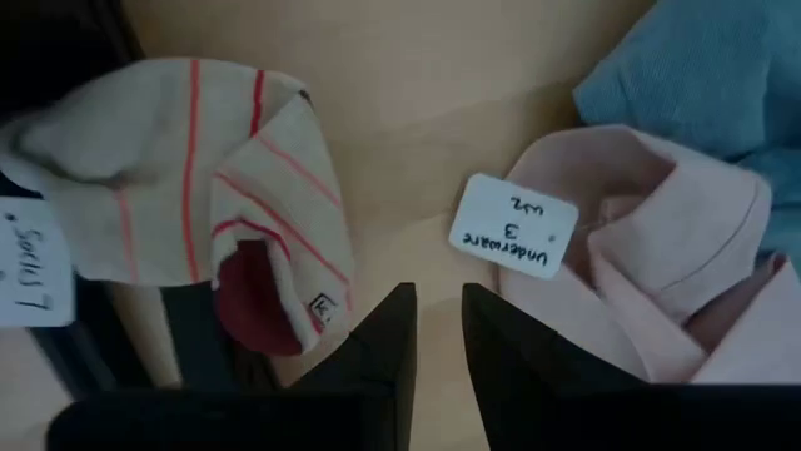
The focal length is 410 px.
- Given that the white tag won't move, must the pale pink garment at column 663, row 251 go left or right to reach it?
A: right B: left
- B
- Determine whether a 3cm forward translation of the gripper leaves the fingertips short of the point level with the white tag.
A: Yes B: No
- A
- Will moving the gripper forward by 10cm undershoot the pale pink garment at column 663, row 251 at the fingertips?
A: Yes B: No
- B
